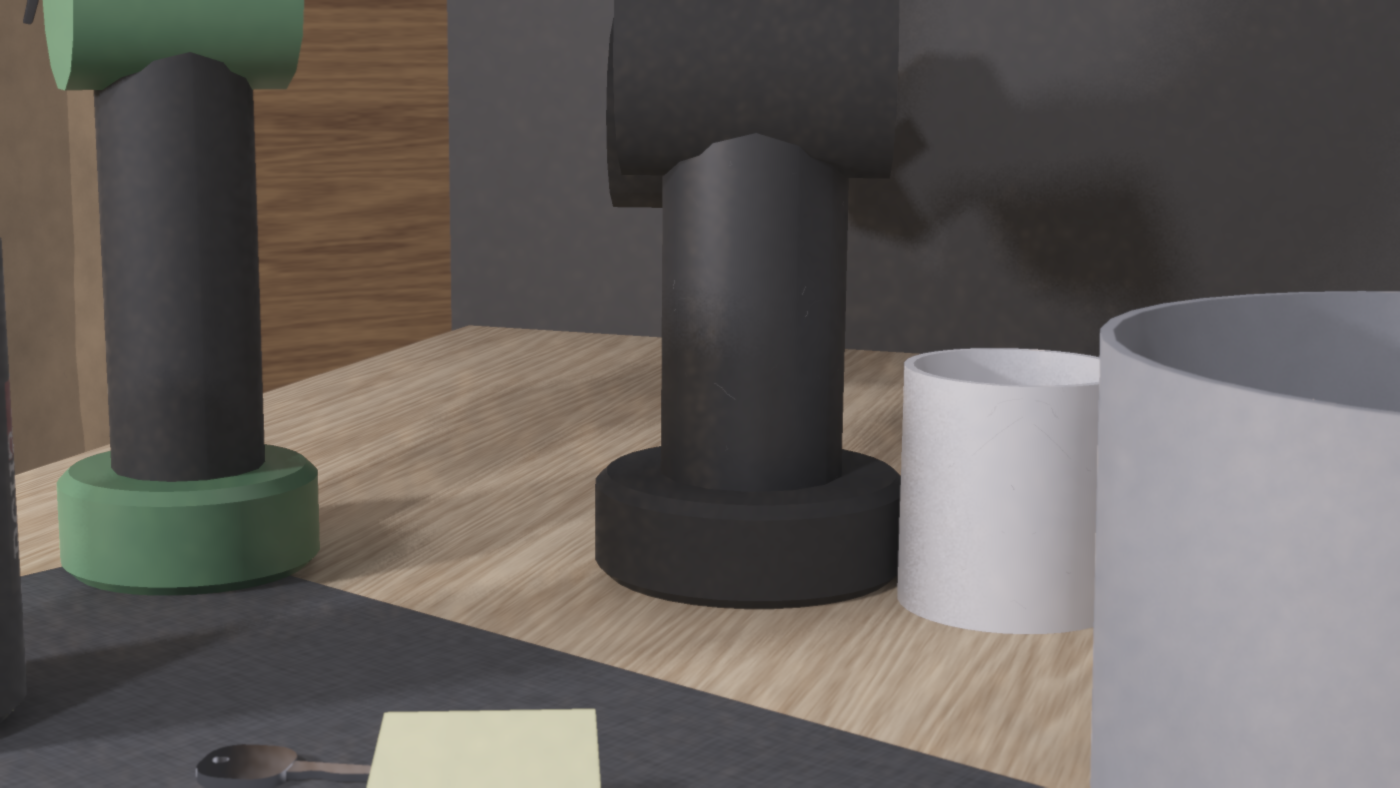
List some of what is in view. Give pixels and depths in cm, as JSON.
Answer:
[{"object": "key", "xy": [268, 768], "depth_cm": 48.2}]

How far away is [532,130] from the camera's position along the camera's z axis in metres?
1.190

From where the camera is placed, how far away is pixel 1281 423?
382mm

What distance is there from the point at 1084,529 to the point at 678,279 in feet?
0.510

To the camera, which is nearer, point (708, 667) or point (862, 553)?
point (708, 667)

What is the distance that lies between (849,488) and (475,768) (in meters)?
0.266

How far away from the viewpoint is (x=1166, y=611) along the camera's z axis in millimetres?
417

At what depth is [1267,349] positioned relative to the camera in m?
0.531

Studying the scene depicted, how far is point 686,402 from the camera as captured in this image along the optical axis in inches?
25.64

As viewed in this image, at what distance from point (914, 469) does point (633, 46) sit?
162 mm

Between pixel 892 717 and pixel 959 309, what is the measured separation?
613mm

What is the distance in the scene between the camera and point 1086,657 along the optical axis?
1.935 ft

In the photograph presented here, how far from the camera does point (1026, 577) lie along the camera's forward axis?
0.608 meters

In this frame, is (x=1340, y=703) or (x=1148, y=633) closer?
(x=1340, y=703)

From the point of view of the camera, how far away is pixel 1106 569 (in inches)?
17.67

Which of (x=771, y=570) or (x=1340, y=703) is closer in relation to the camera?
(x=1340, y=703)

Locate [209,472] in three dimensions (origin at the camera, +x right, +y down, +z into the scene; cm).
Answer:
(-16.3, 2.6, 64.7)

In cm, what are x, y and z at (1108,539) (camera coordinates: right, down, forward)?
(9.4, 3.3, 44.6)
